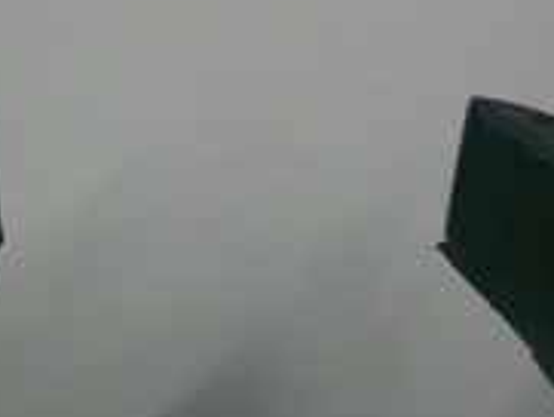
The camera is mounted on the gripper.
1. How long would a straight line from the spot at (87, 375) to the spot at (325, 99) be?
(a) 97 mm
(b) 56 mm
(c) 167 mm
a
2. In this photo, does the spot at (99, 320) lie less than 300 mm from the point the shot was taken from?
(a) No
(b) Yes
b
3. What is the range offset of the spot at (466, 84) behind the spot at (87, 375)?
(a) 117 mm
(b) 58 mm
b
4. Judge whether the spot at (206, 65) lies more than 100 mm away from the camera.
(a) Yes
(b) No
a
5. distance camera the spot at (325, 99)
(a) 185 mm
(b) 109 mm
(c) 527 mm
(d) 312 mm
a
6. How far is the spot at (258, 326) from me, looking through this camera?
(a) 208 mm
(b) 144 mm
(c) 100 mm
(d) 69 mm
b
